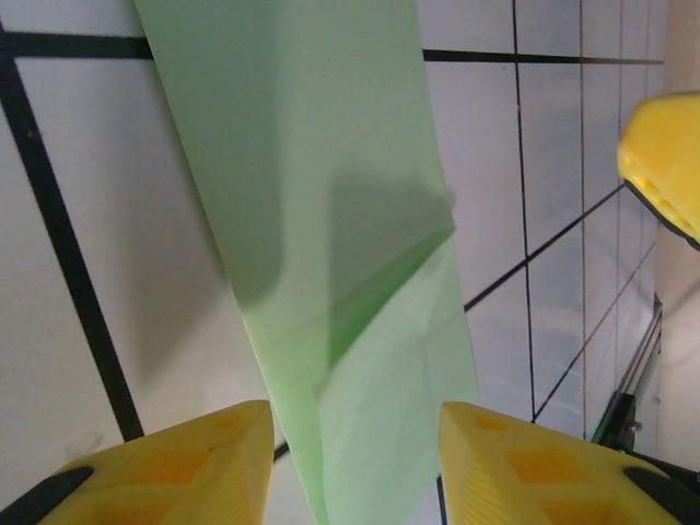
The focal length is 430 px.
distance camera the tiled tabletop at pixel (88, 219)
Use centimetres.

7.9 cm.

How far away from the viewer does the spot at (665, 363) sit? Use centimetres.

62.0 cm.

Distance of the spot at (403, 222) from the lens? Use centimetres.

14.8 cm.

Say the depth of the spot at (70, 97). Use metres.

0.075 m.

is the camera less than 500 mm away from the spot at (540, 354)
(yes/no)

Yes.

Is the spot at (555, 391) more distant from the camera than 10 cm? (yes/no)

Yes.

